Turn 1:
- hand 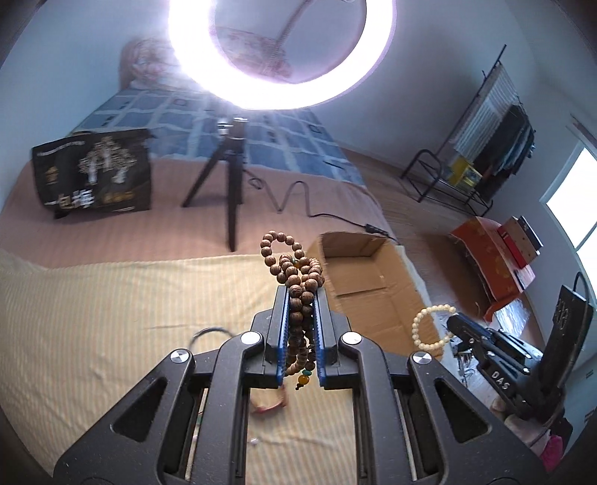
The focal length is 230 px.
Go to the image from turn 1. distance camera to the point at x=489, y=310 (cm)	105.8
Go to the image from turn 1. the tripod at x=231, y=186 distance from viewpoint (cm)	31.5
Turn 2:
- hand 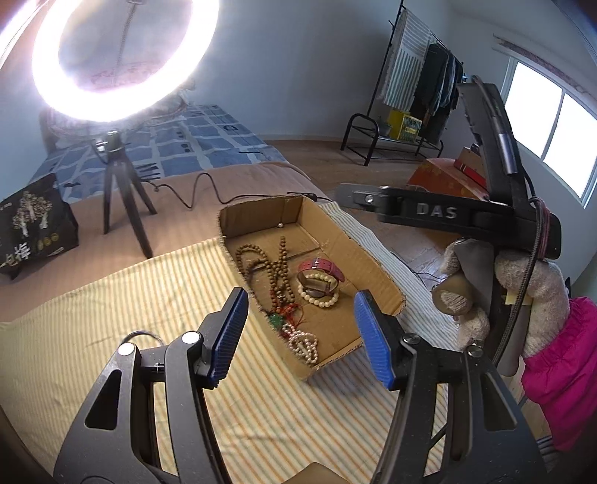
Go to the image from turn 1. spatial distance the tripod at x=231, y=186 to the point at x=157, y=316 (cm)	20.6
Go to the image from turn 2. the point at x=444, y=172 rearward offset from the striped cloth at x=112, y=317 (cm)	108.6
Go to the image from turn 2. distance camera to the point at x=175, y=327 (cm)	23.9
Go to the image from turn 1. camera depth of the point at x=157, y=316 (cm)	23.9
